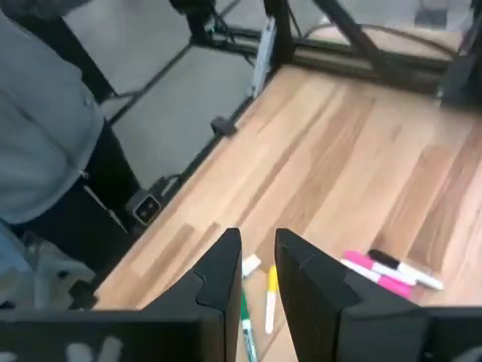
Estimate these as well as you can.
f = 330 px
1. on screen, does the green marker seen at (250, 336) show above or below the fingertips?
below
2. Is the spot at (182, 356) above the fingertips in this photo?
no
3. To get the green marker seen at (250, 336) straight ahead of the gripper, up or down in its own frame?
down
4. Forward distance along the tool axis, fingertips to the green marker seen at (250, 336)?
22.2cm
